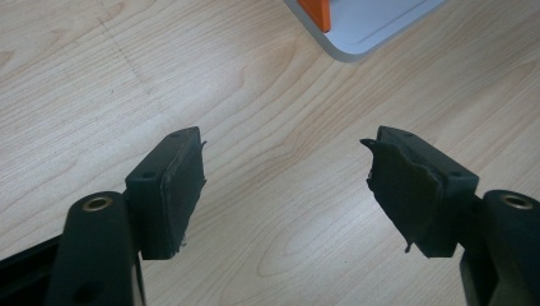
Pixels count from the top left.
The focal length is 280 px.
1. Tell me how far into the scene the spot at pixel (310, 165) sits, measured from the camera. Use mm. Number only.
205
2. The spot at pixel (134, 218) or the spot at pixel (60, 63): which one is farther away from the camera?
spot at pixel (60, 63)
3. The spot at pixel (134, 218) is how far from the spot at pixel (390, 83)? Use mm. Number only.
224
4. Checking: how far is the spot at pixel (252, 117) from my camera right now? Use mm. Number only.
208
5. The spot at pixel (390, 83) vs the spot at pixel (96, 144): is the first one farther from the camera? Reply YES or NO.
YES.
